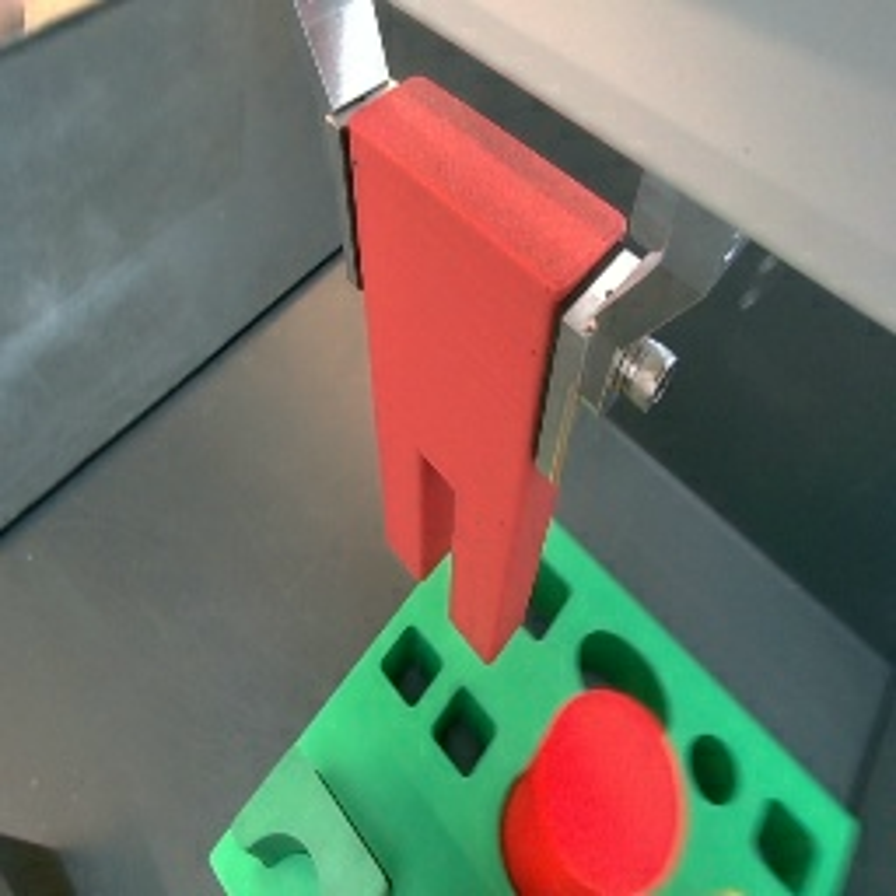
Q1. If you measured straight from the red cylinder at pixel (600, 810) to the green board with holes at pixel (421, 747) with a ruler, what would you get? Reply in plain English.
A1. The distance separating the red cylinder at pixel (600, 810) and the green board with holes at pixel (421, 747) is roughly 123 millimeters.

